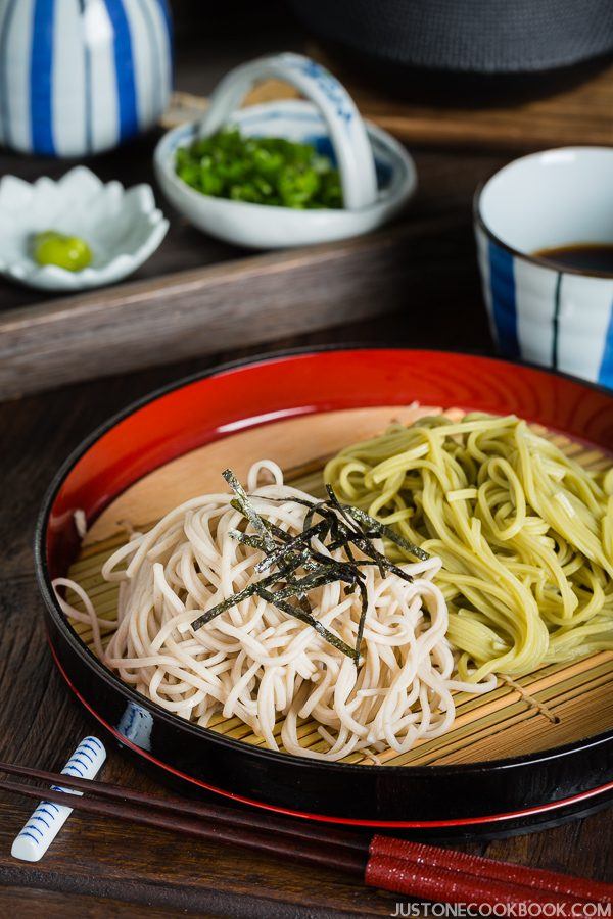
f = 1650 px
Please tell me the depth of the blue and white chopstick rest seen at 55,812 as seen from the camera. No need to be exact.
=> 0.49 metres
